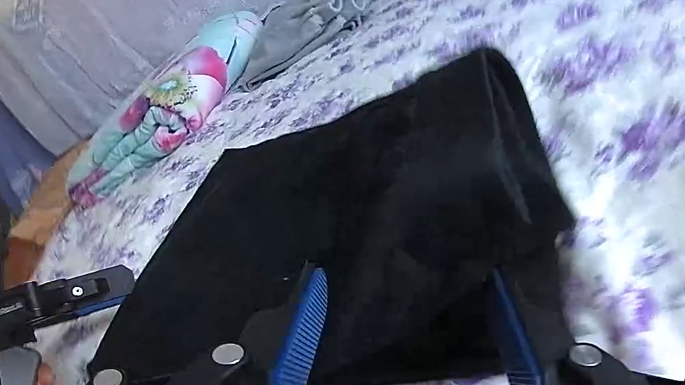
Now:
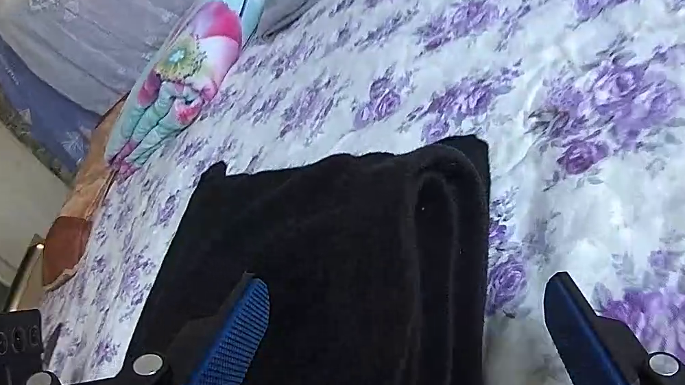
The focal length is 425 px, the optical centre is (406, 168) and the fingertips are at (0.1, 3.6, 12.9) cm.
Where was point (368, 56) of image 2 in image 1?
[382, 71]
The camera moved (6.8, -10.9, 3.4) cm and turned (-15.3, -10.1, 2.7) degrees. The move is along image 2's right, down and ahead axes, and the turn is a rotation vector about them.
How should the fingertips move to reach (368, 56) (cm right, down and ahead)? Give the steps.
Same point in image 1: (382, 71)
Lens distortion: small
With the camera's turn undone = (382, 71) rotated by (15.3, 10.1, -2.7) degrees = (451, -61)
Shift in y = -61 - 56 = -117 px
Pixels from centre = -61 - 168 = -229 px
Depth = (focal length · move down - pixels from centre · move ahead) / shift = (425 · (-10.9) - (-229) · 3.4) / (-117) = (-4632.5 - (-778.6)) / (-117) = -3853.9 / (-117) = 32.9 cm
Right of the camera ≈ -3.0 cm
Down from the camera ≈ -8.9 cm
Offset = (right, down, depth) - fingertips = (-3.0, -8.9, 32.9) - (0.1, 3.6, 12.9) = (-3.1, -12.5, 20.0) cm
Between the fingers? no
